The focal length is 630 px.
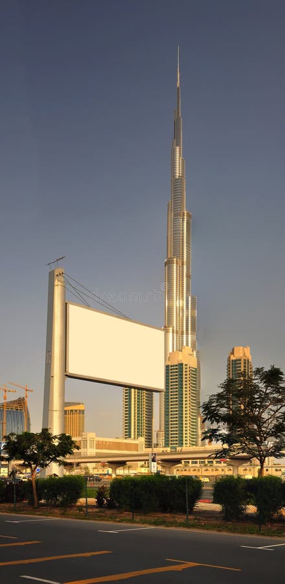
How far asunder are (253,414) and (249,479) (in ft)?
40.9

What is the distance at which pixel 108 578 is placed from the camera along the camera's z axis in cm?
1262

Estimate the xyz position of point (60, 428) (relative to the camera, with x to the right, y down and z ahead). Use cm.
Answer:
(-605, 1006, 4684)

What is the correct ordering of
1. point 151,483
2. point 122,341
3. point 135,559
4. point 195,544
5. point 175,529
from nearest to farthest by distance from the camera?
point 135,559, point 195,544, point 175,529, point 151,483, point 122,341

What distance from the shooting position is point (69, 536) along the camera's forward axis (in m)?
20.9

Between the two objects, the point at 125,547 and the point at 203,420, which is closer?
the point at 125,547

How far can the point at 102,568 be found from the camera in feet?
45.7

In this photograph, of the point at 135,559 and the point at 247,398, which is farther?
the point at 247,398

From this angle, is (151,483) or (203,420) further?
(203,420)

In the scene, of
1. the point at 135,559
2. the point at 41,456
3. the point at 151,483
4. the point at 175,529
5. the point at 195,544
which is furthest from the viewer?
the point at 41,456

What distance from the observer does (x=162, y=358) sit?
6009cm

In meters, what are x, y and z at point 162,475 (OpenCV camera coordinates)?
(1.00, 8.98, 31.14)

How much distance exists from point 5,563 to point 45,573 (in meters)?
1.84

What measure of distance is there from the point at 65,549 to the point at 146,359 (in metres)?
41.0

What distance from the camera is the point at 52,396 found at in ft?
154

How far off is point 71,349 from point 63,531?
2681 centimetres

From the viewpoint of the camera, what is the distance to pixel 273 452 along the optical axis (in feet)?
124

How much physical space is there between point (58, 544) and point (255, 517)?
1057cm

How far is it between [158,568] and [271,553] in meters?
4.75

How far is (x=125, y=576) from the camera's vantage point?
42.2ft

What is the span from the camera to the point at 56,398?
47.0 m

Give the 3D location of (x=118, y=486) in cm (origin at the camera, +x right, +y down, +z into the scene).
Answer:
(-119, 956, 3117)

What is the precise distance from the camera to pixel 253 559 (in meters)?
15.9
